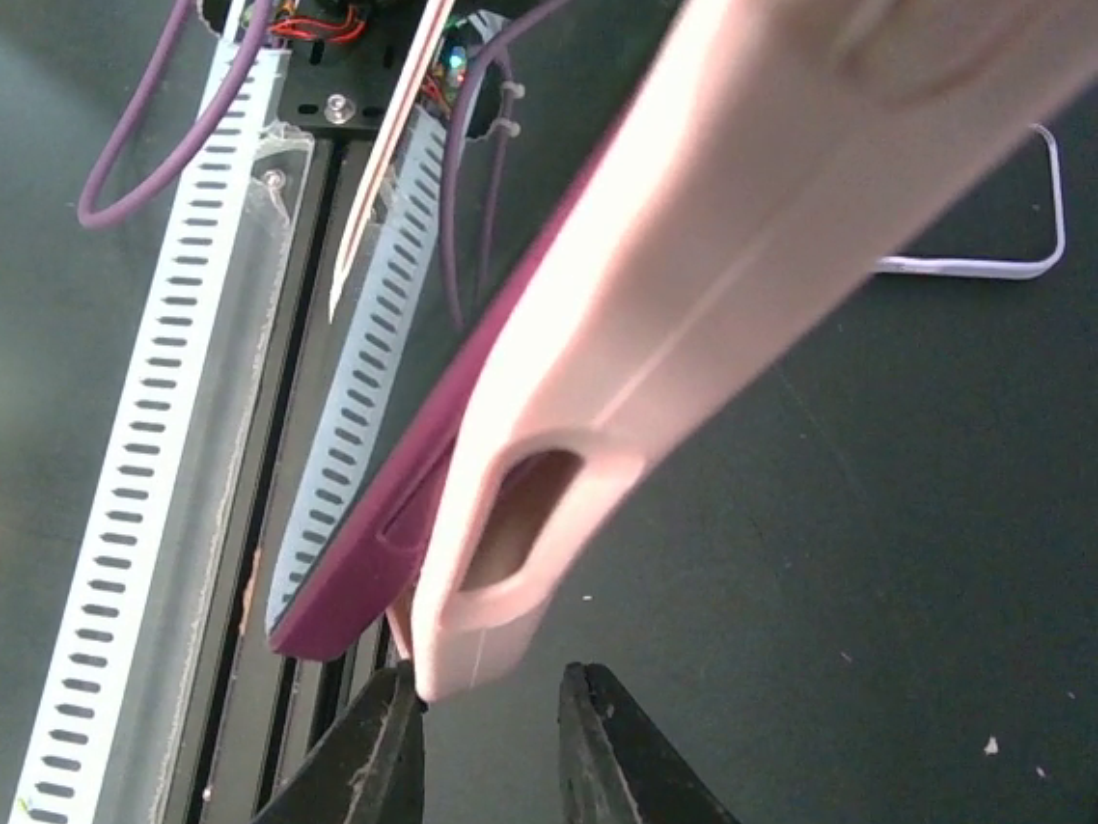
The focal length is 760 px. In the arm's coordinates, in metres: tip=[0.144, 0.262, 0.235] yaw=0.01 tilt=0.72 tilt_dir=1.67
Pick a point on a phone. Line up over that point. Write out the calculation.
Phone: at (963, 246)
Going straight down, the gripper lands at: (536, 665)
Error right in the image: about 0.191 m
Error up in the image: about 0.176 m
Image right, in the arm's axes = (cos(yaw), sin(yaw)) = (cos(0.01), sin(0.01)) = (1.000, 0.010)
Image up, in the arm's axes = (-sin(yaw), cos(yaw)) = (-0.010, 1.000)
Move = error right * image right + error up * image up = 0.191 * (1.000, 0.010) + 0.176 * (-0.010, 1.000) = (0.189, 0.178) m
Goal = tip + move = (0.144, 0.262) + (0.189, 0.178) = (0.333, 0.440) m
Length of the move = sqrt(0.189^2 + 0.178^2) = 0.260 m
Lined up already (within 0.02 m)? 0.260 >= 0.02, so no
